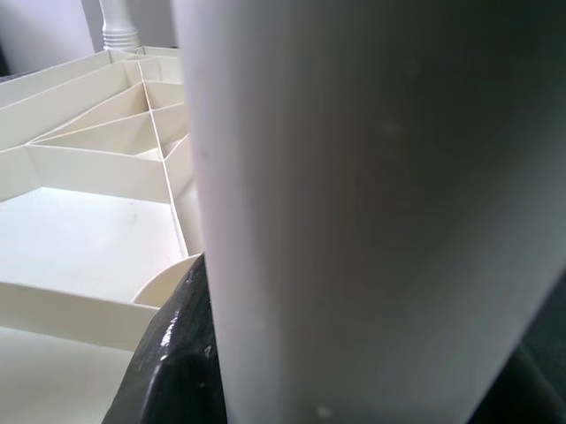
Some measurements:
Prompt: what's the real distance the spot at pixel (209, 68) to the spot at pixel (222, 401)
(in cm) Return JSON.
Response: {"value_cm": 5.4}

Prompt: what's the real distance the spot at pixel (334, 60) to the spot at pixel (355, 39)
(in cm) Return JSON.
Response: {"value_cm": 0.3}

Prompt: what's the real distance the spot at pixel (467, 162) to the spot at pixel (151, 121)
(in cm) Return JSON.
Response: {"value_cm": 34.4}

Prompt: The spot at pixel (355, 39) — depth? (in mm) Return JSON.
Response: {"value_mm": 38}

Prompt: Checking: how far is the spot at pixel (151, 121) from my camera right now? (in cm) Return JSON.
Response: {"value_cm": 34.3}

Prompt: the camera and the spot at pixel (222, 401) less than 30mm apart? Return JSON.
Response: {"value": false}

